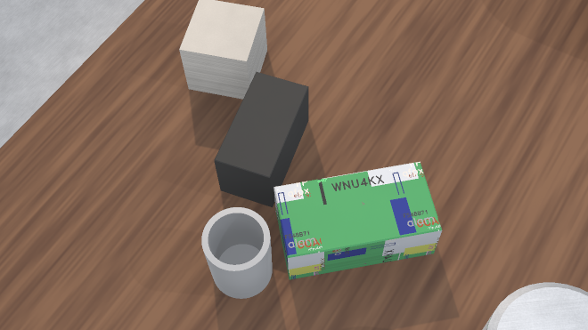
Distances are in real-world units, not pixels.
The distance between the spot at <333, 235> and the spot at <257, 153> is 3.0 inches.
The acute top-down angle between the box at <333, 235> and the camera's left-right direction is 11 degrees.
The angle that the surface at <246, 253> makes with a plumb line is 90 degrees.
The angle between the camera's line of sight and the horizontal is 61 degrees.
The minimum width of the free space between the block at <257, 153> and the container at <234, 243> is 1.1 inches.
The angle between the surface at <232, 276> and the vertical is 1 degree.
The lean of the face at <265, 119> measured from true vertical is 90 degrees.
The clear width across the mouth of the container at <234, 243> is 1.4 inches.
